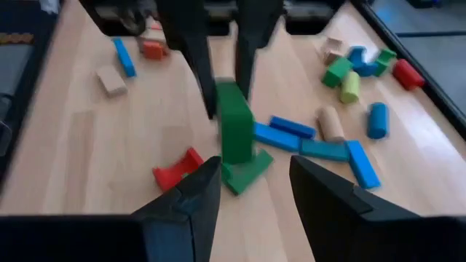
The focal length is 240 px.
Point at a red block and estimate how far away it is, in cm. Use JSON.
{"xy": [406, 75], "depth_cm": 47.3}
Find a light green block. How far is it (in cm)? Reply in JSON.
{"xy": [350, 86], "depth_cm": 42.4}
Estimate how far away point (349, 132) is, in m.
0.400
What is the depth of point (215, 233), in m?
0.288
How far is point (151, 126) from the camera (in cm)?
36.1
